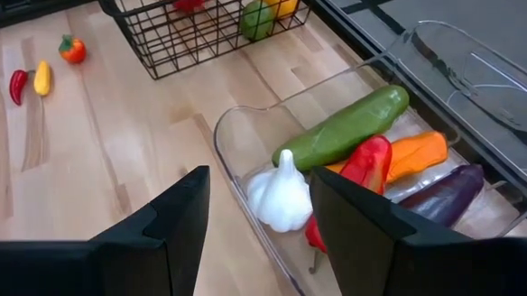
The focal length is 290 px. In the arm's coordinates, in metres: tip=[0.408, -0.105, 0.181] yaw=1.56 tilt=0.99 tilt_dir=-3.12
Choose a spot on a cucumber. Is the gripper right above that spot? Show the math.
Cucumber: at (364, 119)
Spot straight below the gripper: (262, 273)
Offset right in the image ≈ 0.105 m
Offset up in the image ≈ 0.130 m
Image right, in the arm's axes = (cos(yaw), sin(yaw)) = (cos(1.56), sin(1.56)) = (0.011, 1.000)
Image up, in the arm's axes = (-sin(yaw), cos(yaw)) = (-1.000, 0.011)
Move = offset right * image right + offset up * image up = 0.105 * (0.011, 1.000) + 0.130 * (-1.000, 0.011) = (-0.129, 0.106) m
Goal = tip + move = (0.408, -0.105) + (-0.129, 0.106) = (0.279, 0.001) m
Distance to move = sqrt((-0.129)^2 + 0.106^2) = 0.167 m
Lined up (within 0.02 m)? 0.167 >= 0.02, so no
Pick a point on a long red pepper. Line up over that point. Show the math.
Long red pepper: at (365, 169)
Spot straight below the gripper: (262, 273)
Offset right in the image ≈ 0.091 m
Offset up in the image ≈ 0.073 m
Image right, in the arm's axes = (cos(yaw), sin(yaw)) = (cos(1.56), sin(1.56)) = (0.011, 1.000)
Image up, in the arm's axes = (-sin(yaw), cos(yaw)) = (-1.000, 0.011)
Move = offset right * image right + offset up * image up = 0.091 * (0.011, 1.000) + 0.073 * (-1.000, 0.011) = (-0.072, 0.092) m
Goal = tip + move = (0.408, -0.105) + (-0.072, 0.092) = (0.336, -0.013) m
Distance to move = sqrt((-0.072)^2 + 0.092^2) = 0.117 m
Lined up before the move (within 0.02 m)? 0.117 >= 0.02, so no
